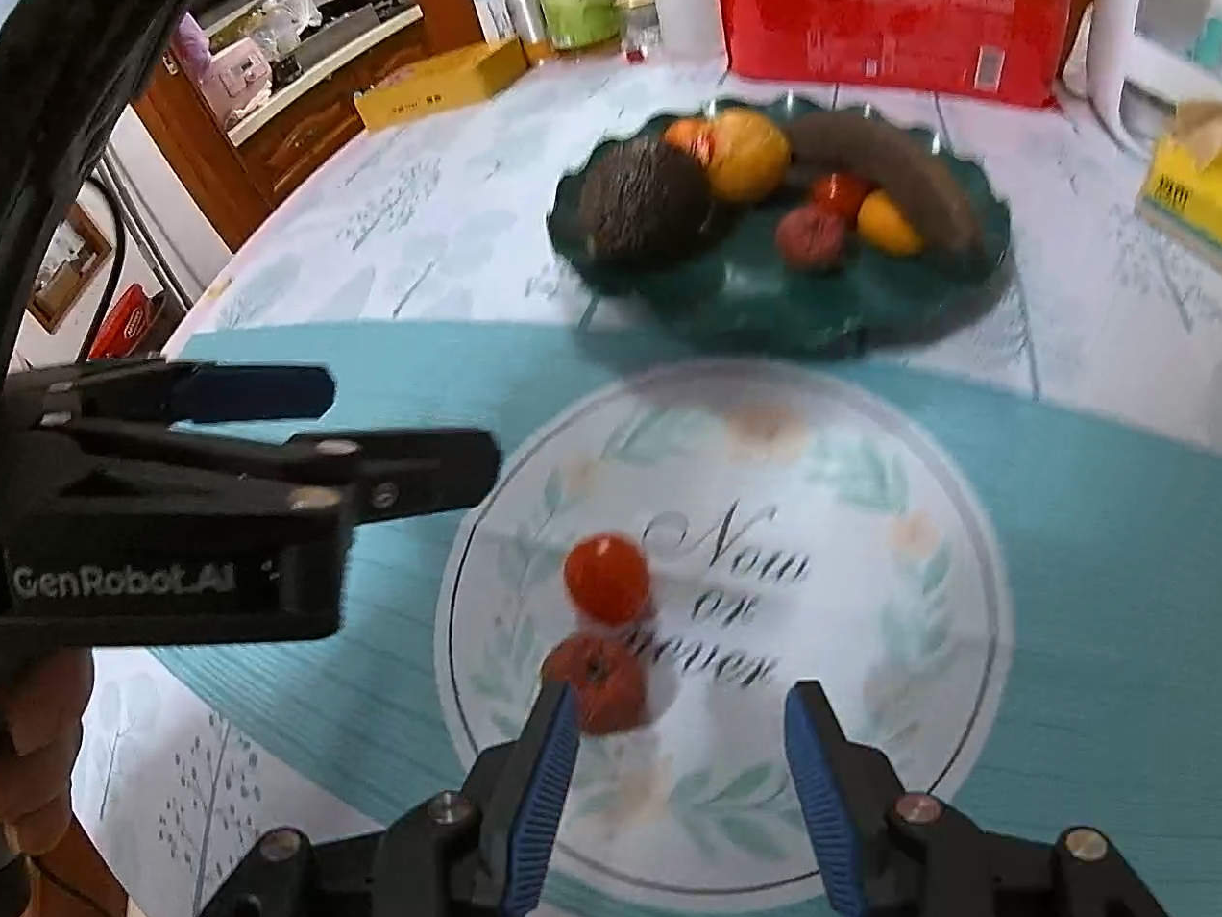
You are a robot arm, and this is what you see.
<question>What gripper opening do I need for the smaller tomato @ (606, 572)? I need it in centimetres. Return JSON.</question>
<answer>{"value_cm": 2.6}</answer>
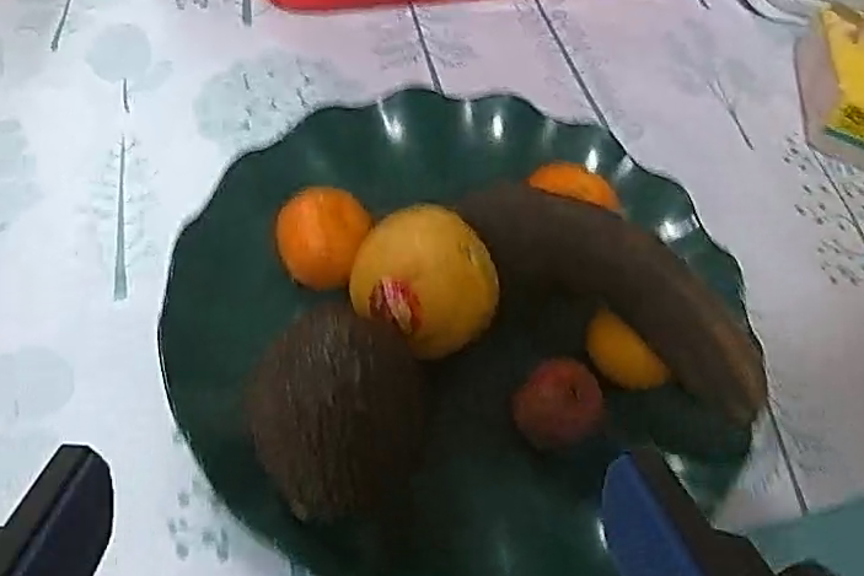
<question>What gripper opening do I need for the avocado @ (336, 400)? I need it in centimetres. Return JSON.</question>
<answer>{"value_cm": 5.8}</answer>
